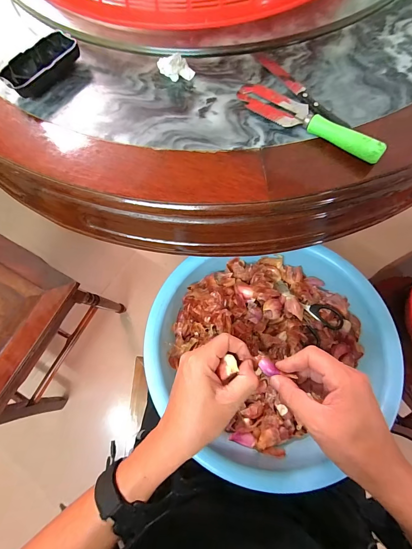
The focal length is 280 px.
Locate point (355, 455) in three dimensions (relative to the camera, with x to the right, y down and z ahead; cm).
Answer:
(12.9, 15.6, 24.4)

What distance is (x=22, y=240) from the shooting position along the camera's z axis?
1.371 meters

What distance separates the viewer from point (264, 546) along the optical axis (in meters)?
0.320

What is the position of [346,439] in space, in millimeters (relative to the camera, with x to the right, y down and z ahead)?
(124, 145, 248)

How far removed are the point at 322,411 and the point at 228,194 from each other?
0.248 metres

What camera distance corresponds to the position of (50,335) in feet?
2.317

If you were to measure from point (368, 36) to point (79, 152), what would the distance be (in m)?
0.438

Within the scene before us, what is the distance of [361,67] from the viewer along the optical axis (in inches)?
15.34

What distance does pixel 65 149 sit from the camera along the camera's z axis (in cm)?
36.7

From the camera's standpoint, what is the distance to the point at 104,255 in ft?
4.213

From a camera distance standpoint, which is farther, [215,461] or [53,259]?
[53,259]

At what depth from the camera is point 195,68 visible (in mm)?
400

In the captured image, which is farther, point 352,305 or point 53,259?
point 53,259

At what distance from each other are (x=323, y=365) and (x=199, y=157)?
27.6 centimetres

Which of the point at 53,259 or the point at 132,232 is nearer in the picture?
the point at 132,232

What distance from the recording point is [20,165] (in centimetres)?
36.0

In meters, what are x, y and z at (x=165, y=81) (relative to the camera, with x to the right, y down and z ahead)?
(-0.056, -0.268, 0.394)

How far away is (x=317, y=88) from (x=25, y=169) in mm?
397

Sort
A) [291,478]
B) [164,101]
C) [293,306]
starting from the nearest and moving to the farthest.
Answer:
[291,478] < [164,101] < [293,306]

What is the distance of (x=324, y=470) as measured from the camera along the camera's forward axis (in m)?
0.328

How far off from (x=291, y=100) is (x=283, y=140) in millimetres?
60

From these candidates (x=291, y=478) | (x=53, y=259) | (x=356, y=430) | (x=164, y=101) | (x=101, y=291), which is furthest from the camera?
(x=53, y=259)

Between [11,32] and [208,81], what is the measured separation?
0.340 meters
